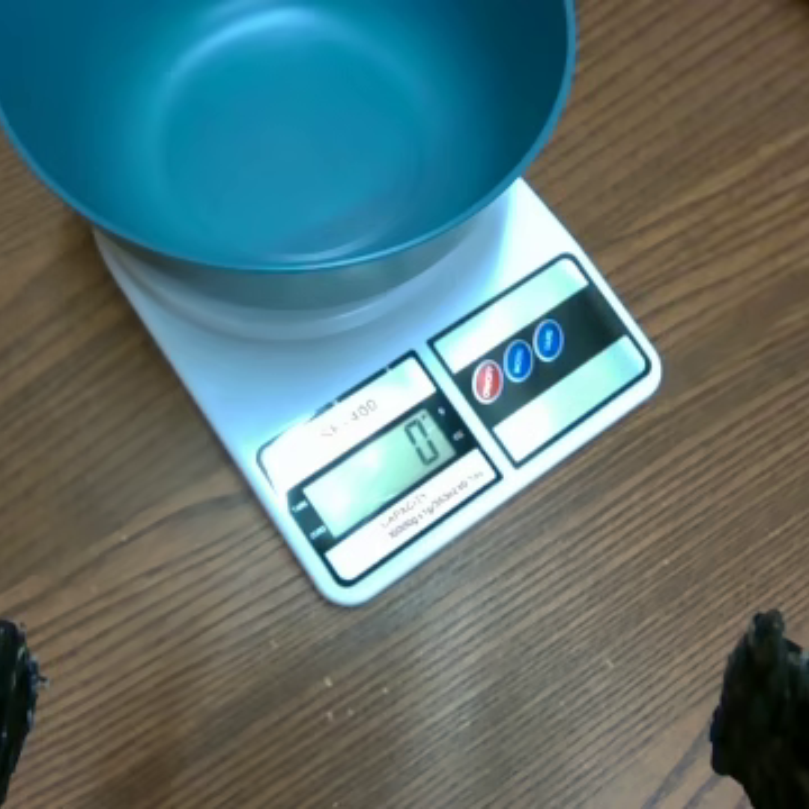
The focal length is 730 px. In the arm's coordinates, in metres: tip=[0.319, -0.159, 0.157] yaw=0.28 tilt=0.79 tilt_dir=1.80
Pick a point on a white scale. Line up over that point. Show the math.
White scale: pixel (394, 405)
Spot straight below the gripper: (360, 660)
Gap right in the image ≈ 0.010 m
Gap up in the image ≈ 0.085 m
Image right, in the arm's axes = (cos(yaw), sin(yaw)) = (cos(0.28), sin(0.28)) = (0.961, 0.276)
Image up, in the arm's axes = (-sin(yaw), cos(yaw)) = (-0.276, 0.961)
Move = gap right · image right + gap up · image up = 0.010 · (0.961, 0.276) + 0.085 · (-0.276, 0.961) = (-0.014, 0.084) m
Target = tip + move = (0.319, -0.159) + (-0.014, 0.084) = (0.305, -0.075) m
Length of the move = √((-0.014)² + 0.084²) = 0.085 m
Lined up before moving (within 0.02 m)? 0.085 ≥ 0.02, so no
